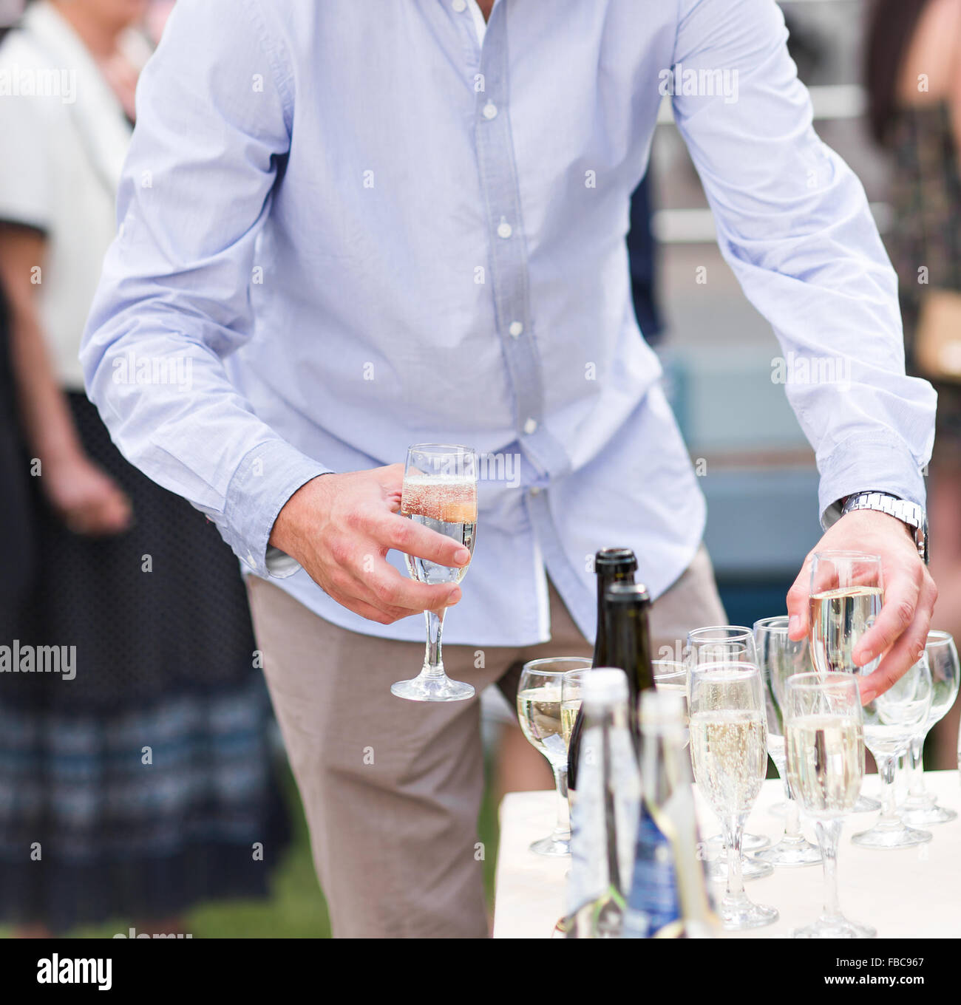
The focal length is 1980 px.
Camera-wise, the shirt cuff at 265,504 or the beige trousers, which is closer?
The shirt cuff
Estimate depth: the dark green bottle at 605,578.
Approx. 1.27 metres
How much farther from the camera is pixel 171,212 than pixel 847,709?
Approx. 0.35 metres
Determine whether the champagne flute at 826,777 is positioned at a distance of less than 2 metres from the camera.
Yes
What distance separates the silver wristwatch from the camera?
Approx. 1.44 metres
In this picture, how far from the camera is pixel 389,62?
Approx. 1.60 metres
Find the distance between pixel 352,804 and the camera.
Approx. 1.72 metres
